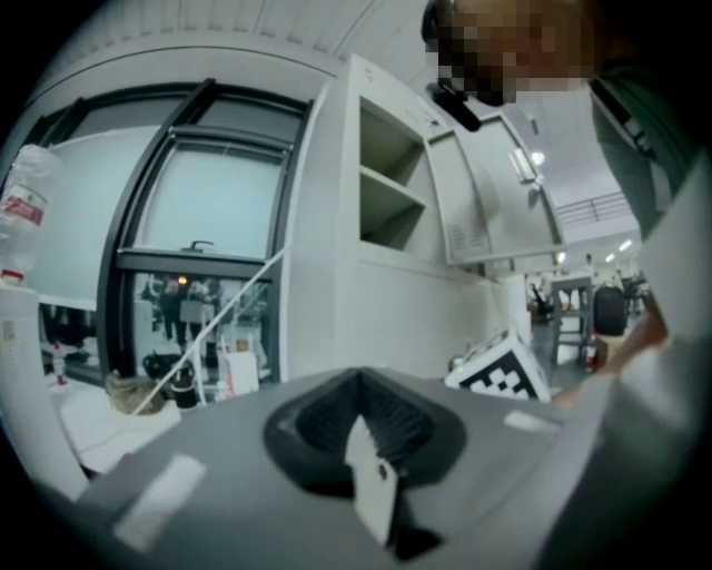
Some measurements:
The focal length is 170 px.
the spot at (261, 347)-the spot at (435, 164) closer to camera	the spot at (435, 164)
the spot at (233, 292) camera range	728mm
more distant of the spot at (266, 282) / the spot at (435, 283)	the spot at (266, 282)
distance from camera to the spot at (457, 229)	356mm
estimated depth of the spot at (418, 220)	452mm
